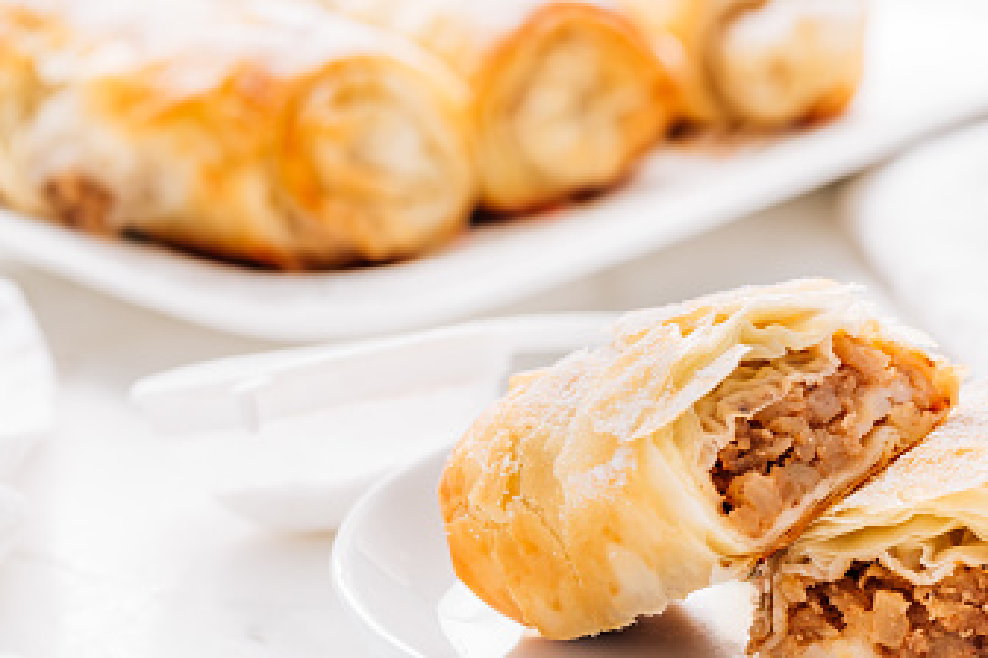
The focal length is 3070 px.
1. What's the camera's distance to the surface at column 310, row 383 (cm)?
66.4cm.
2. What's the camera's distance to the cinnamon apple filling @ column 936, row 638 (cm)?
55.2cm.
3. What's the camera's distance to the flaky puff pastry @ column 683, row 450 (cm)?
56.5cm.
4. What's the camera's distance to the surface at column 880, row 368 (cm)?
58.7cm.
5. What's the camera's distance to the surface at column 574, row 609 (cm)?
56.9cm.
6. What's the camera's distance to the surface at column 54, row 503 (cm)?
68.1cm.
